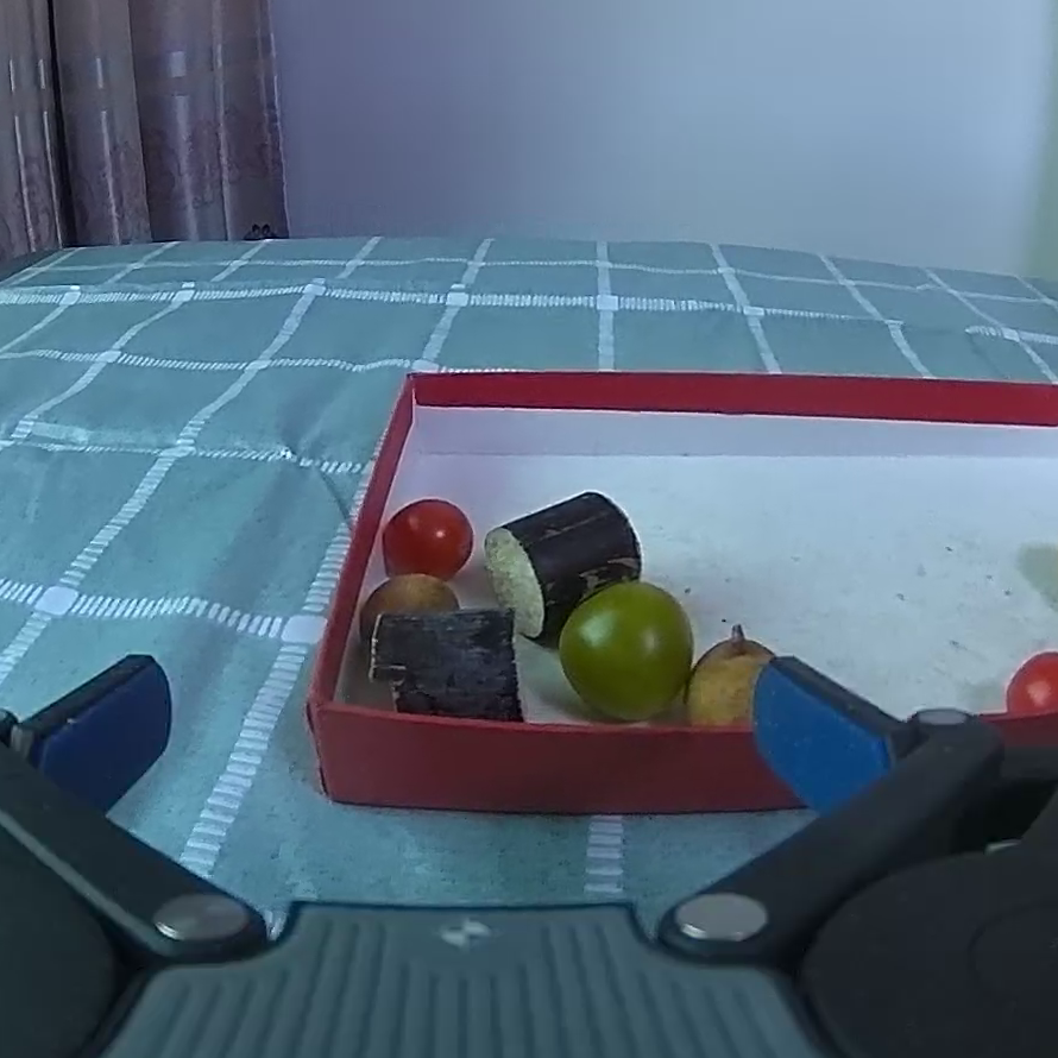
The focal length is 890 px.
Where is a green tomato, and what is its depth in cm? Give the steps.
Position in the image: (630, 637)
Opposite edges: (592, 596), (666, 706)
Size in the image = sqrt((666 - 592)^2 + (706 - 596)^2) = 133 px
True size: about 3.2 cm
Distance from the camera = focal length * true size / size in the image = 890 * 3.2 / 133 = 21.4 cm
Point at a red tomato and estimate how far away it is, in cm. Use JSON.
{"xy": [1053, 680], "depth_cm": 18.6}
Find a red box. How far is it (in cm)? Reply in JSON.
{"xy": [920, 503], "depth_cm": 30.2}
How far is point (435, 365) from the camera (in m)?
0.432
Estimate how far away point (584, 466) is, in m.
0.331
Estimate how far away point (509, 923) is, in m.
0.061
